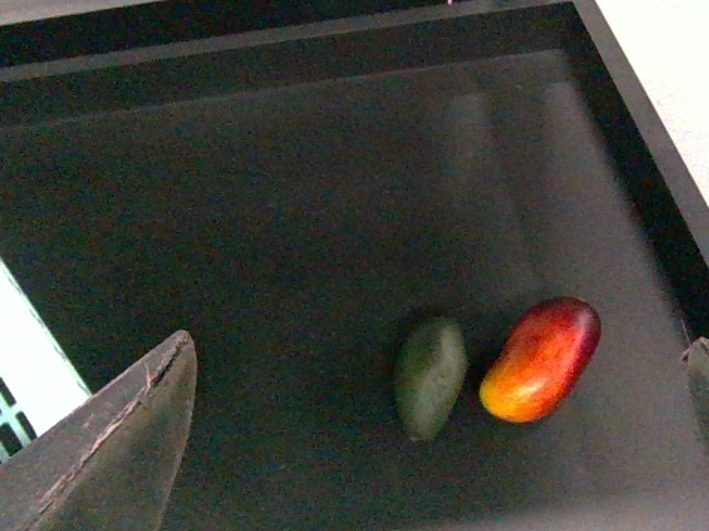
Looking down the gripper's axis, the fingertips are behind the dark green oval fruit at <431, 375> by 10 inches.
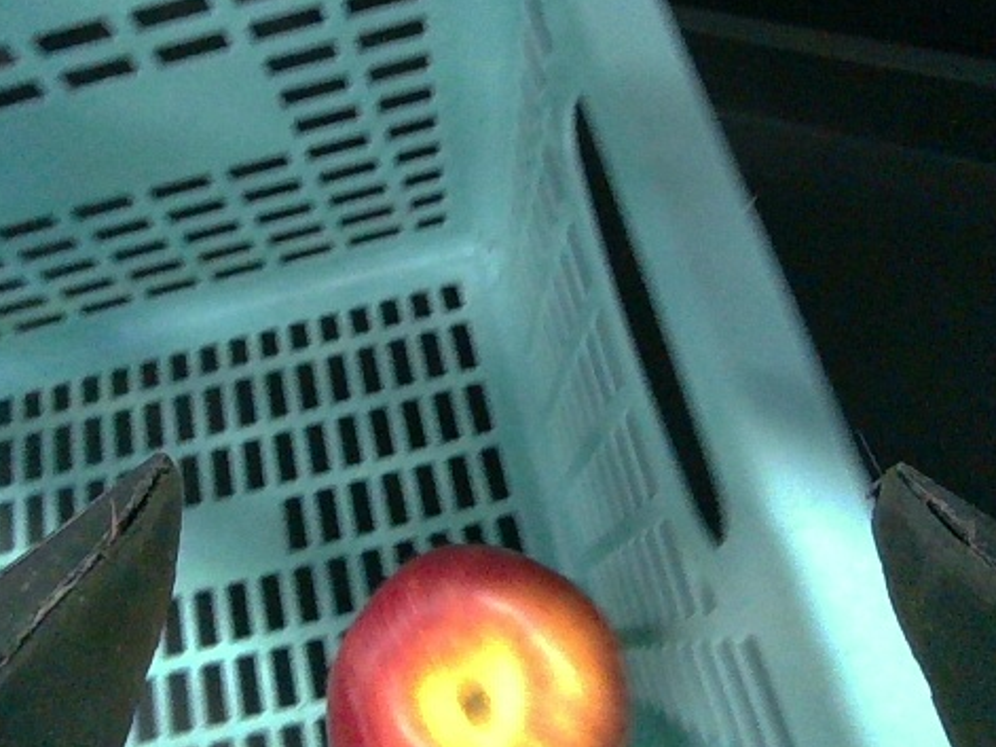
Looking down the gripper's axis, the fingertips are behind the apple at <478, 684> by 2 inches.
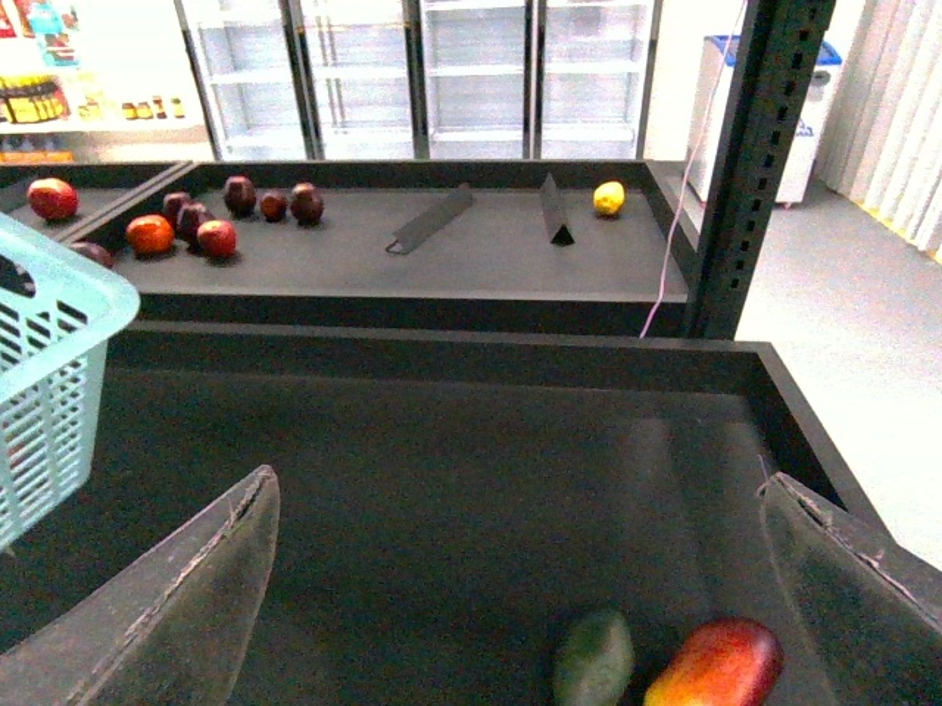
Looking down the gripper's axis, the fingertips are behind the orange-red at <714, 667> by 7 inches.
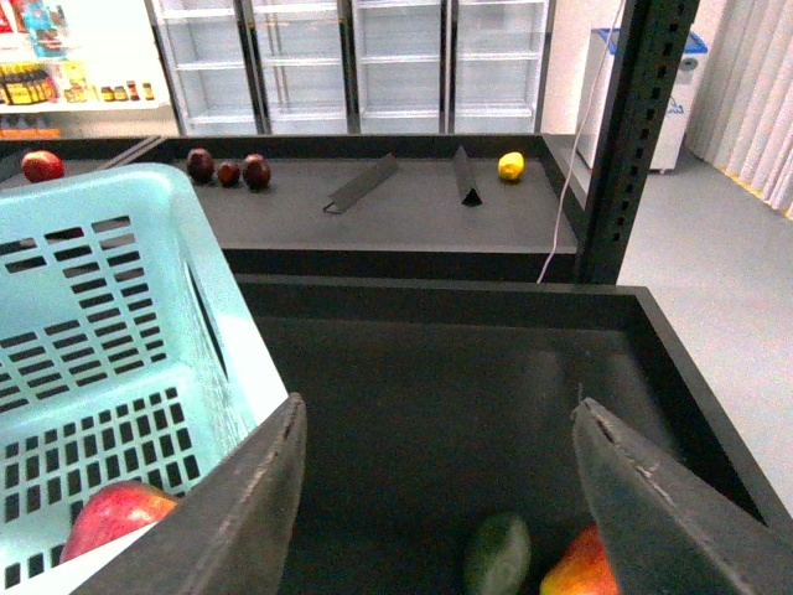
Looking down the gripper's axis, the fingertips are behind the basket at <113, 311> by 10 inches.
